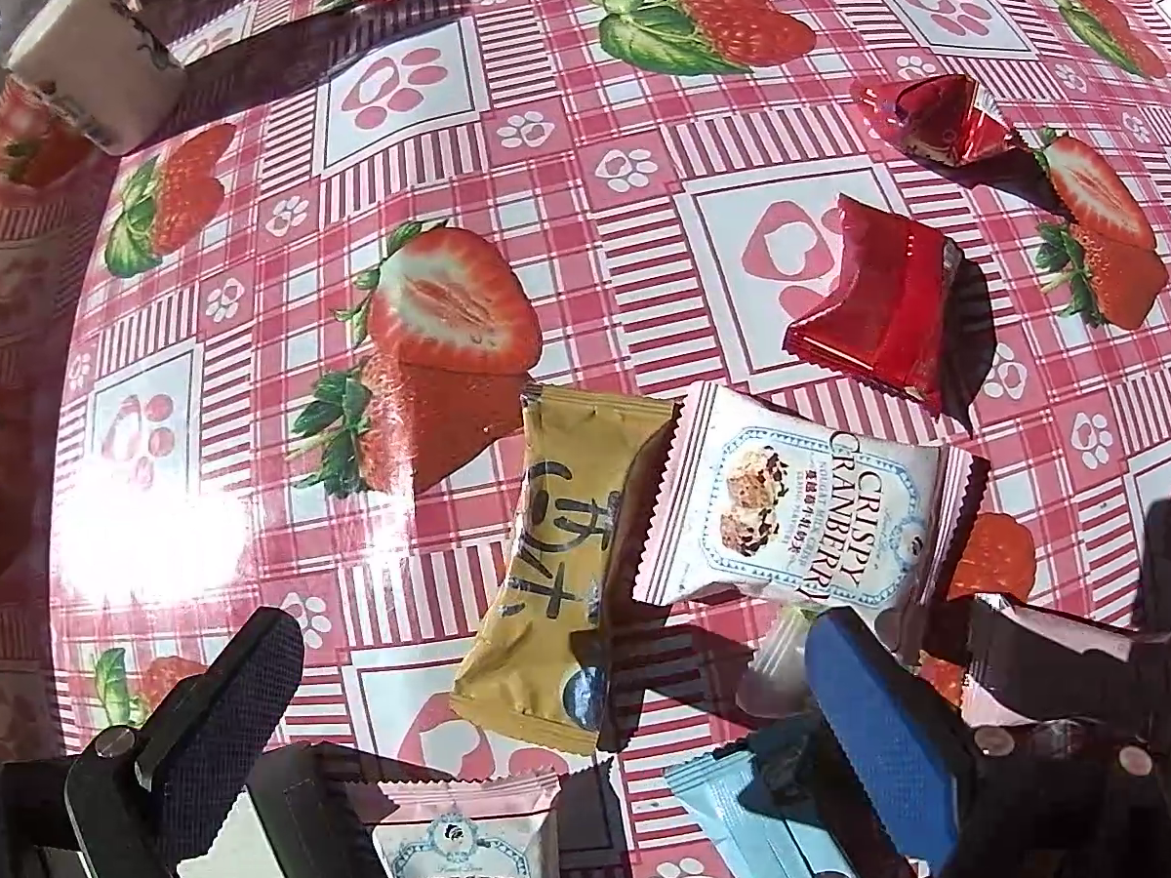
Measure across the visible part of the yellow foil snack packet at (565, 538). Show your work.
Physical size ≈ 9.7 cm
Edges: (520, 739), (599, 393)
Size in pixels = √((599 - 520)² + (739 - 393)²) = 355 px
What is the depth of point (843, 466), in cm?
13.5
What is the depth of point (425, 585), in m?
0.164
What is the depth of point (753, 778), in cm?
12.3
